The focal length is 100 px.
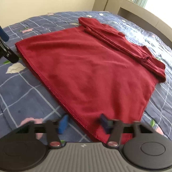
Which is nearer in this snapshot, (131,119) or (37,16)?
(131,119)

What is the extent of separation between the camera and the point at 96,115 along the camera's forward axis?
0.173 meters

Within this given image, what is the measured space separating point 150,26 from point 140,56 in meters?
1.833

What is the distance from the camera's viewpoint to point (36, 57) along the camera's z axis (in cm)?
23.4

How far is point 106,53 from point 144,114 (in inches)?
8.62

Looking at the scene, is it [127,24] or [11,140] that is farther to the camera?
[127,24]

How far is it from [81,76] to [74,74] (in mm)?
17

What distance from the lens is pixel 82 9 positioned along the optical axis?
1.482 metres

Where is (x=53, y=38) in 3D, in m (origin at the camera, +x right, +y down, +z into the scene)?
(-0.109, -0.163, 0.291)

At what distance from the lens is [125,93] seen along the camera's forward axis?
22.6 cm

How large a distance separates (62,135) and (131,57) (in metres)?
0.337

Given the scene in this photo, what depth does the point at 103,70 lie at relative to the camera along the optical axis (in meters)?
0.246

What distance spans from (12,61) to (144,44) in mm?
705

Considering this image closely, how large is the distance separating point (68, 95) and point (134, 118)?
0.154m

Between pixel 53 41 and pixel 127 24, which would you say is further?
pixel 127 24

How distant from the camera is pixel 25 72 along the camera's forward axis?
0.205 meters

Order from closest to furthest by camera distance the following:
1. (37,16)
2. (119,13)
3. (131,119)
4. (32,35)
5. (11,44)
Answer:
1. (131,119)
2. (11,44)
3. (32,35)
4. (37,16)
5. (119,13)

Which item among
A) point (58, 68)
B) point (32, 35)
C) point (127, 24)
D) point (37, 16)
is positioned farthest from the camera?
point (127, 24)

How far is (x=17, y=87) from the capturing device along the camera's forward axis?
0.176 m

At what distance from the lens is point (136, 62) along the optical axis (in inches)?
12.55

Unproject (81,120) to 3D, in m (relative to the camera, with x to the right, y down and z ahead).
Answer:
(-0.008, 0.058, 0.159)

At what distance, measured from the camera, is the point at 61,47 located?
0.281 meters

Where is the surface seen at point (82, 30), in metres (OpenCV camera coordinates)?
(-0.015, -0.250, 0.389)
